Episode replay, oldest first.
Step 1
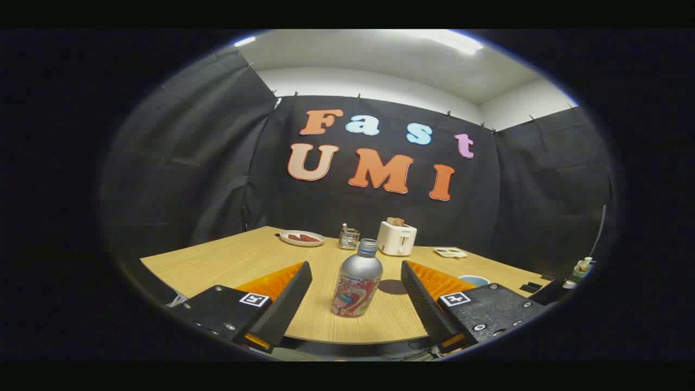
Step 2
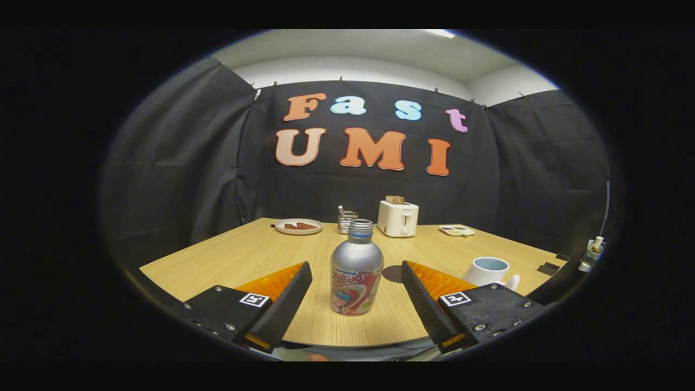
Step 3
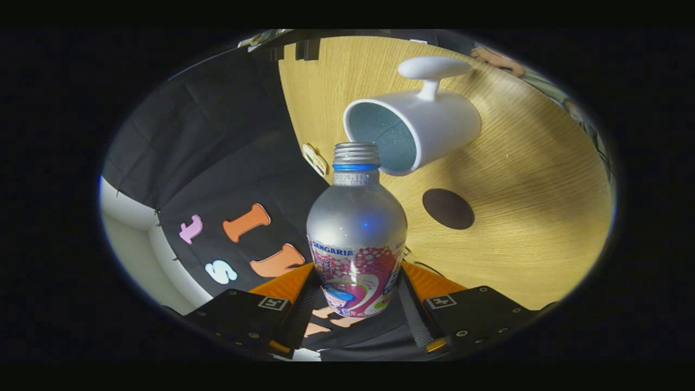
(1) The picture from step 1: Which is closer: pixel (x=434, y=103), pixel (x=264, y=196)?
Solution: Pixel (x=264, y=196)
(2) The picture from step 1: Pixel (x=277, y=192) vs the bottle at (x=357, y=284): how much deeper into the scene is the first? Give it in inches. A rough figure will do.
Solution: Approximately 27 inches
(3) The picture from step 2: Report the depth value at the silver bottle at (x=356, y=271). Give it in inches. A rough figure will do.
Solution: Approximately 7 inches
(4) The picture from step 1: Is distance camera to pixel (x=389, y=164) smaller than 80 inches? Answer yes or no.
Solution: Yes
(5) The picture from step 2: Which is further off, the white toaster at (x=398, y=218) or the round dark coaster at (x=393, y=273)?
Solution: The white toaster
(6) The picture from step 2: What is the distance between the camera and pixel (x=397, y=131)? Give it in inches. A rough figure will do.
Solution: Approximately 32 inches
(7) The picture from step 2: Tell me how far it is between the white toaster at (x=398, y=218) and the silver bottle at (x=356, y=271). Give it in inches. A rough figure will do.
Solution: Approximately 18 inches
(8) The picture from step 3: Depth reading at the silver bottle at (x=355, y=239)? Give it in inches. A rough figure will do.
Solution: Approximately 3 inches
